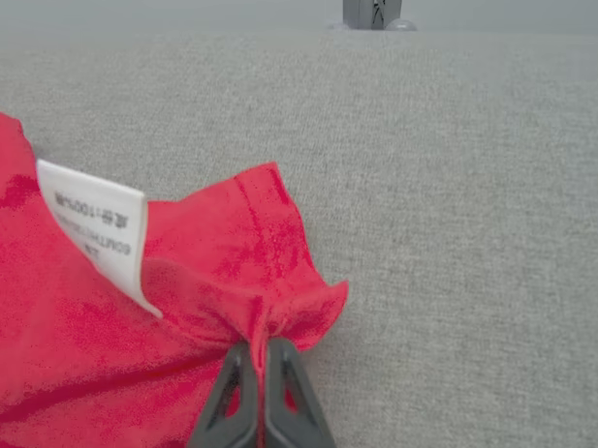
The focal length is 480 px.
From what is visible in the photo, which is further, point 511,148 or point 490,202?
point 511,148

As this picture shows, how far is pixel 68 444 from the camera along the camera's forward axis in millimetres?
118

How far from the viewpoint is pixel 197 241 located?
6.33 inches

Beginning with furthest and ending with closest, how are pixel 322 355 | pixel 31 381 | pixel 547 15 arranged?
pixel 547 15 > pixel 322 355 > pixel 31 381

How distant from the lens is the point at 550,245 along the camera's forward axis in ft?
0.57

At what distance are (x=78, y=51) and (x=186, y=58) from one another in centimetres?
8.3

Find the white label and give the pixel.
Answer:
[99,231]

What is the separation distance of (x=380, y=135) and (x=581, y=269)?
9.9cm

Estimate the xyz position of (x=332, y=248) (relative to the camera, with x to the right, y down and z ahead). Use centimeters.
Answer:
(1.2, 0.9, 17.7)

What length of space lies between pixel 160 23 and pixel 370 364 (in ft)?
1.96

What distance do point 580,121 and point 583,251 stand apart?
0.08m

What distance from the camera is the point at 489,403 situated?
134mm

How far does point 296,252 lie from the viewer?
0.16 meters

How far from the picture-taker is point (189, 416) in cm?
12.1

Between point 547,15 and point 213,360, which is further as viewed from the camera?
point 547,15

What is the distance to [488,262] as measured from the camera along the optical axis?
0.17m

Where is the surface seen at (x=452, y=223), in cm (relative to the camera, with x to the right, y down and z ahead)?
(5.6, 0.0, 18.4)

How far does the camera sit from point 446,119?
23.5 centimetres
